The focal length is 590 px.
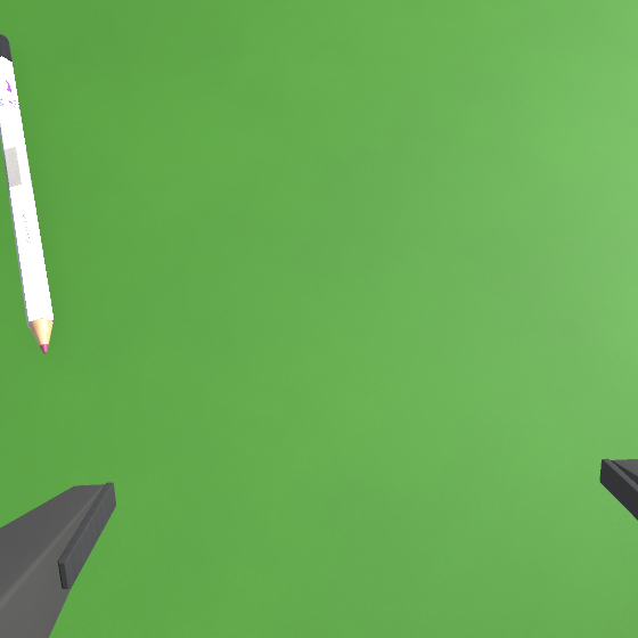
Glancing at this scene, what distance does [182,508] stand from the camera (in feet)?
0.47

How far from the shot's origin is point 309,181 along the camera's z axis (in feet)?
0.59

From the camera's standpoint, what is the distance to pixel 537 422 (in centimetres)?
15.0

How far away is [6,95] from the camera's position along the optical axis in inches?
7.31

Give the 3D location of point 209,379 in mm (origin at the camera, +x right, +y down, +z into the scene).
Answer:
(-29, 16, 156)

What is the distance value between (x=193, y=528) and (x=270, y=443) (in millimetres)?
27

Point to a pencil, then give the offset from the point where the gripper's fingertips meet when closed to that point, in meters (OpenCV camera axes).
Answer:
[23, 205], offset (-0.093, -0.064, 0.057)

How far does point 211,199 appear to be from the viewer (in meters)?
0.18

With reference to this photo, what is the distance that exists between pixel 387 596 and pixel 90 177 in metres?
0.14

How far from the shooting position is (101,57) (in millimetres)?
200

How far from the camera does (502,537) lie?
140 millimetres

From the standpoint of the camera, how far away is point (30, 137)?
187 millimetres

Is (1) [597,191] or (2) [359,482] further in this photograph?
(1) [597,191]

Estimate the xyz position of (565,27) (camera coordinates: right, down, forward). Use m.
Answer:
(0.085, -0.100, 0.202)

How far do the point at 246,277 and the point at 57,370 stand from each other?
0.06 m

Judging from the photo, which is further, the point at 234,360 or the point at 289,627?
the point at 234,360

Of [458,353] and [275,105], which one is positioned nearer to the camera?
[458,353]

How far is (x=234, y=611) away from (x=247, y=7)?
19.1cm
